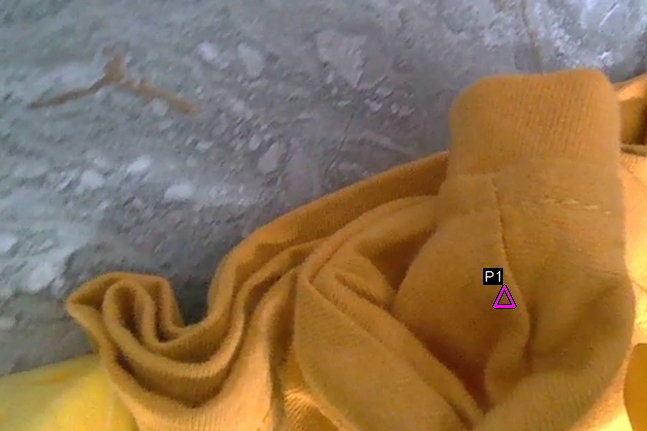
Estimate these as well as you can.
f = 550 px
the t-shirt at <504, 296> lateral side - right
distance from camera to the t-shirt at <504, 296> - 3 inches
